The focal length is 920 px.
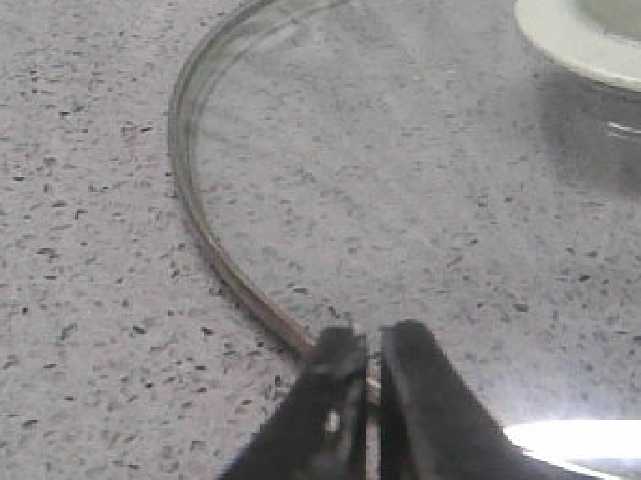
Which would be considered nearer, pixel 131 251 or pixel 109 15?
pixel 131 251

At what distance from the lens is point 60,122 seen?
0.245 metres

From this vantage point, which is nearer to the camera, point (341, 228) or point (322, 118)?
point (341, 228)

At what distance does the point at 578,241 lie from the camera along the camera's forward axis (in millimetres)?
212

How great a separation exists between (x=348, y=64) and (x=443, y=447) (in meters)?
0.207

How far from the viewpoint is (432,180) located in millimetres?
230

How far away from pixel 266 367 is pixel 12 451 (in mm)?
46

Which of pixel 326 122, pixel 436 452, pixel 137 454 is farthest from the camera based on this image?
pixel 326 122

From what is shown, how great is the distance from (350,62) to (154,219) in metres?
0.093

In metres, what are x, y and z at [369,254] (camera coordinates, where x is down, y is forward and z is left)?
(0.003, 0.206, -0.011)

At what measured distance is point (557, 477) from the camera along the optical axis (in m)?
0.160

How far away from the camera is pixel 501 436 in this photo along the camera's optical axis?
0.281 feet

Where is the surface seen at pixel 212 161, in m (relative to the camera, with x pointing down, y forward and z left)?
(-0.020, 0.233, 0.027)

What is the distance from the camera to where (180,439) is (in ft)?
0.544

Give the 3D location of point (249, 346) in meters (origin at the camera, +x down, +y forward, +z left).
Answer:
(0.021, 0.184, 0.014)

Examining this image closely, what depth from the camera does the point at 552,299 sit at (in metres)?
0.196

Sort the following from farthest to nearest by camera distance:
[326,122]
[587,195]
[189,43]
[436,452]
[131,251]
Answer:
[189,43]
[326,122]
[587,195]
[131,251]
[436,452]

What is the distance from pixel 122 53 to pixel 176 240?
0.092 m

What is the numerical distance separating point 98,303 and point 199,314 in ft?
0.067

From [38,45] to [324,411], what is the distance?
8.53 inches

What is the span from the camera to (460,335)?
0.613ft

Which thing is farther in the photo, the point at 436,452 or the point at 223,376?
the point at 223,376

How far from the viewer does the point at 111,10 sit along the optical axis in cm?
29.9
